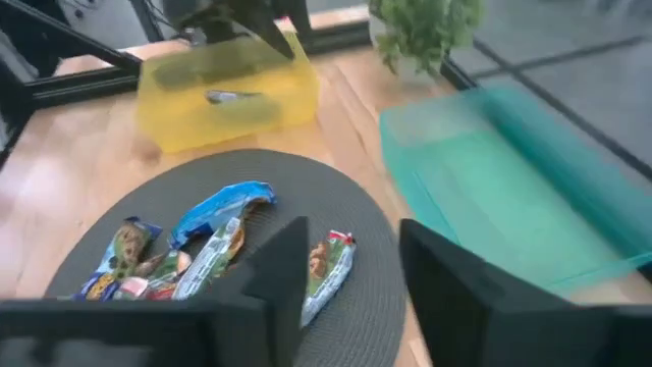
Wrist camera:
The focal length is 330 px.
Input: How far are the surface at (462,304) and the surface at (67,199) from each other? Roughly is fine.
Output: 527 millimetres
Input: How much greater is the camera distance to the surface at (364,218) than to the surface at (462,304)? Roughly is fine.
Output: 315 millimetres
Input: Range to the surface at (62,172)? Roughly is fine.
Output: 472 millimetres
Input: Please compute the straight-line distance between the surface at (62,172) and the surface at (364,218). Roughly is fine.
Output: 443 millimetres
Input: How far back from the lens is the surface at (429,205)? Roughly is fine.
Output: 326 millimetres
